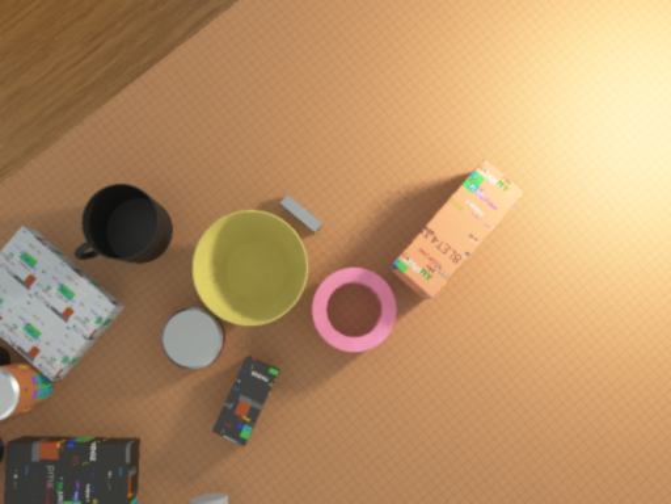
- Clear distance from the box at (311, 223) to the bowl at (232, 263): 3.7 centimeters
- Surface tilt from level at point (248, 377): 0°
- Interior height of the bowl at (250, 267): 7.5 centimeters
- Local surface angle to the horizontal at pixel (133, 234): 0°
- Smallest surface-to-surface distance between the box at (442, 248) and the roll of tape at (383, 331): 2.1 centimeters
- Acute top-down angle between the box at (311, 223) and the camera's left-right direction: 40°
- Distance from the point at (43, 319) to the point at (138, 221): 18.5 centimeters
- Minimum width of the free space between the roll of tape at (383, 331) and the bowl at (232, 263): 2.3 centimeters
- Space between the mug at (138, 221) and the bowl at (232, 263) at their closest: 5.2 centimeters
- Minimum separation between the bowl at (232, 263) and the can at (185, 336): 2.2 centimeters
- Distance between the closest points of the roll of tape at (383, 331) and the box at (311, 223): 6.4 centimeters
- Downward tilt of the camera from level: 85°
